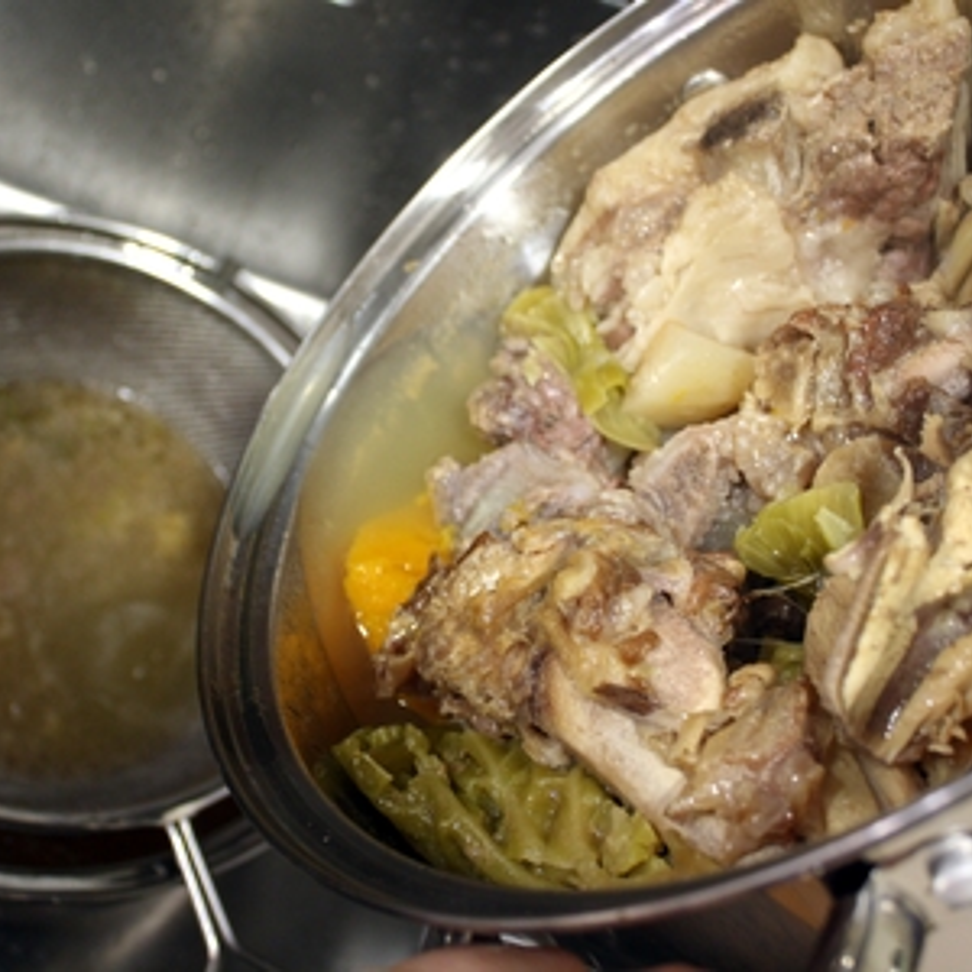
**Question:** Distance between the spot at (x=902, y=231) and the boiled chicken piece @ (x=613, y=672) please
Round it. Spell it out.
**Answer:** six inches

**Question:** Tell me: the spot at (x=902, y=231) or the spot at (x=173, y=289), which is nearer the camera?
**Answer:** the spot at (x=902, y=231)

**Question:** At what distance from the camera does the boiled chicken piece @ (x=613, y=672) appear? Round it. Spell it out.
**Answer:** nineteen inches

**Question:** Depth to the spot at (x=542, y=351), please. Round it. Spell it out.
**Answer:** twenty-one inches

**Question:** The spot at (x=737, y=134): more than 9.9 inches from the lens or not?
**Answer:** yes

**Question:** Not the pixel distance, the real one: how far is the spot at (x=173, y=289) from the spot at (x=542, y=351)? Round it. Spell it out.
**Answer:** seven inches

